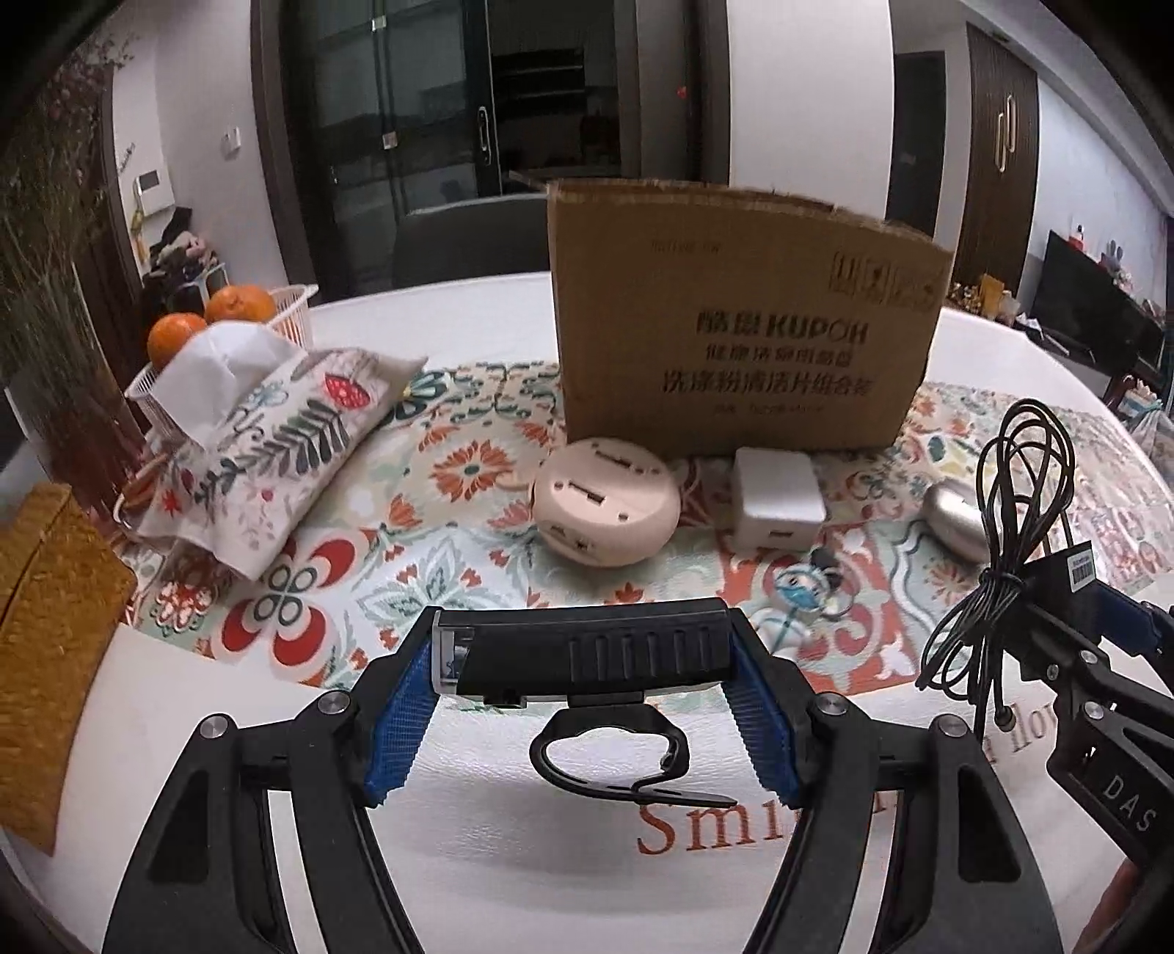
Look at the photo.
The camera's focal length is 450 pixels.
**Question:** is the pink round hub more than 0.03 metres across
True or false?
**Answer:** true

**Question:** With the pink round hub as the destination, does the black flashlight-looking gadget travel closer to the camera or farther from the camera?
**Answer:** farther

